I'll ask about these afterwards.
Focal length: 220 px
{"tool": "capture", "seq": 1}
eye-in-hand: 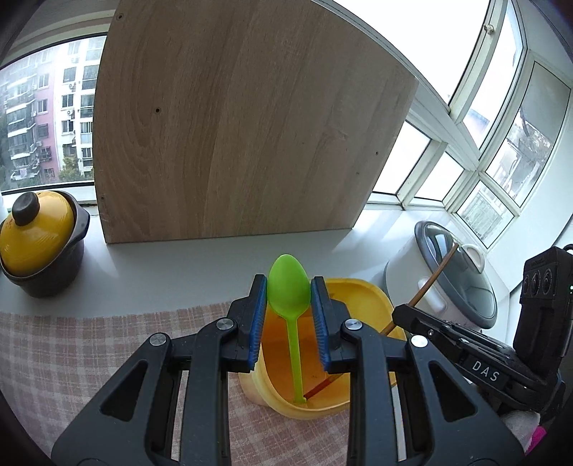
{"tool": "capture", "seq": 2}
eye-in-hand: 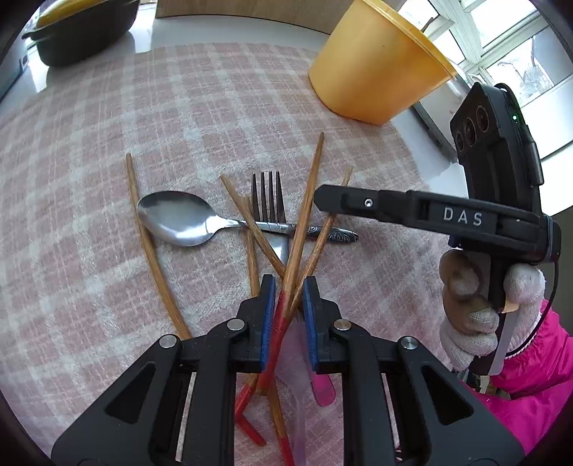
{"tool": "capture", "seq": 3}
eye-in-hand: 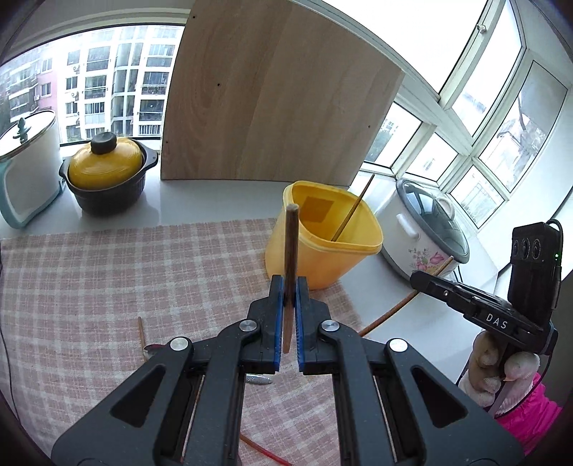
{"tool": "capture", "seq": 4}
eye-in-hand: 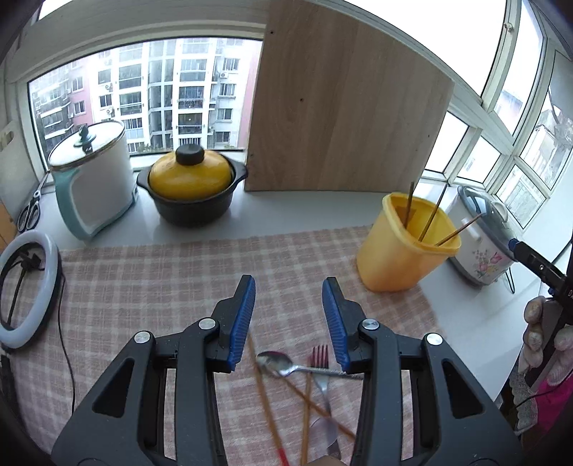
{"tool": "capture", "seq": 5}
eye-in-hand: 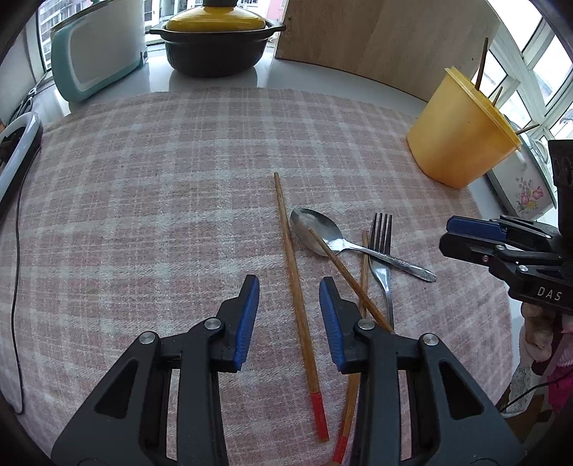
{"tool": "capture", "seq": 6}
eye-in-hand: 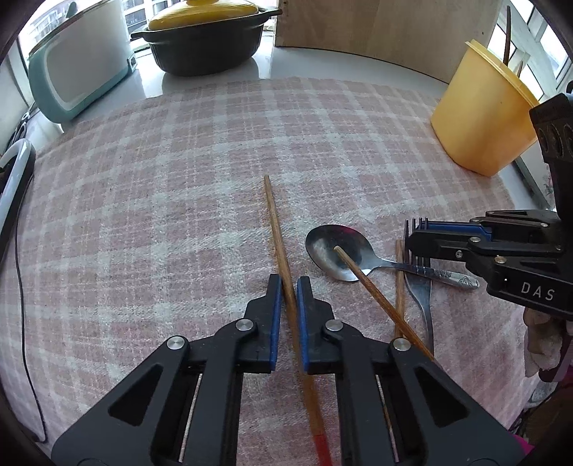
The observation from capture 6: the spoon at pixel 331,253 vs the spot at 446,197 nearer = the spoon at pixel 331,253
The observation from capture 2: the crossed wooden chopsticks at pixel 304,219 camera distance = 6.3 inches
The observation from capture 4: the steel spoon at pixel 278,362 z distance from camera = 9.6 inches
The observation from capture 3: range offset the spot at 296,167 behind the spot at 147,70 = 9.2 inches
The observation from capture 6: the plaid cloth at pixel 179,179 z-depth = 5.8 inches
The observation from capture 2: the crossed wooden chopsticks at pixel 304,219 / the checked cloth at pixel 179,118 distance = 5.1 inches
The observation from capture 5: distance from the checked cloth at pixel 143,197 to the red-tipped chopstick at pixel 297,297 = 5.6 inches
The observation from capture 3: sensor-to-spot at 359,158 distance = 24.3 inches
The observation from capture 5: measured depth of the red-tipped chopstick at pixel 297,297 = 5.8 inches
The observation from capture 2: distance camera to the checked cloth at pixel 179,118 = 5.7 inches
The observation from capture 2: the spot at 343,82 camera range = 7.6 inches
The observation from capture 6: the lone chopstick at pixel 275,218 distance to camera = 5.6 inches
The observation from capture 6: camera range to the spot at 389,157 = 7.2 inches
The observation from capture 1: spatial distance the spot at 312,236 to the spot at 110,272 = 15.6 inches
